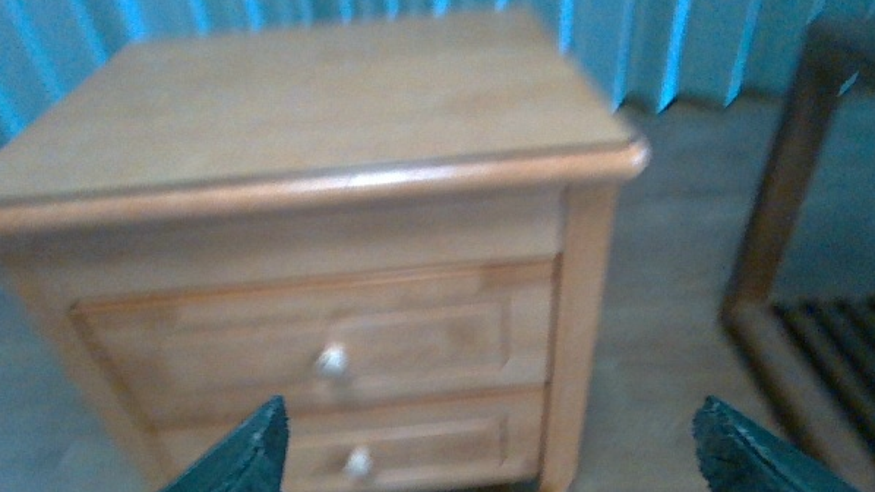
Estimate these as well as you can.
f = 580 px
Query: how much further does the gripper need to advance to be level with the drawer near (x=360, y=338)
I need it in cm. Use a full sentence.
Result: The gripper's remaining advance to be level with the drawer near (x=360, y=338) is 31.6cm.
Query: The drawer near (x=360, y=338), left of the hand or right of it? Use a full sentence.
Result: From the hand's current position, the drawer near (x=360, y=338) is to the left.
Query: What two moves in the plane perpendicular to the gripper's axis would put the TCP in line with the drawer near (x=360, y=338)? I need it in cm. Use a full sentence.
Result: In the tool frame, pointing the fingers straight at the drawer near (x=360, y=338) calls for a shift of 7.0cm left and 21.4cm down.
